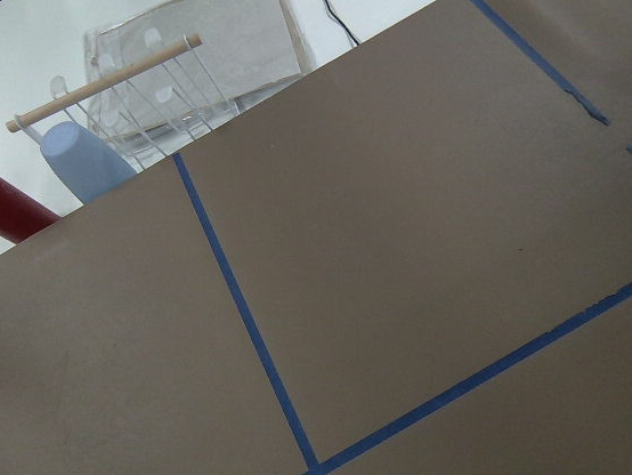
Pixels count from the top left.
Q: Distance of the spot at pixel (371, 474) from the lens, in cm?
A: 44 cm
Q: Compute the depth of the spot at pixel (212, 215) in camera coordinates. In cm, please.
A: 60 cm
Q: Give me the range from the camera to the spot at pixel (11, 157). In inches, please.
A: 34 in
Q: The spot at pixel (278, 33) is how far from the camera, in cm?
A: 82 cm
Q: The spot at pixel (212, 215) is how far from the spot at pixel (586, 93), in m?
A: 0.42 m
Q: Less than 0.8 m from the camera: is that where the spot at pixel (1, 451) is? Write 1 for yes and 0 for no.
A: 1
